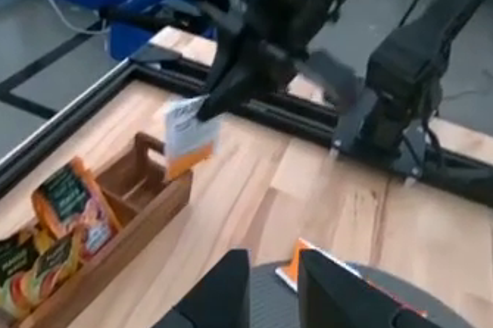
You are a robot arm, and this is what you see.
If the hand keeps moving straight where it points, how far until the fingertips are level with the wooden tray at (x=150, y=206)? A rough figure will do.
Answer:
Roughly 34 cm ahead of the tips.
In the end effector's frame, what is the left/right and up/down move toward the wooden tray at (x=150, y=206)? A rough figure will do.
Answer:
Move 9 cm left and 12 cm down.
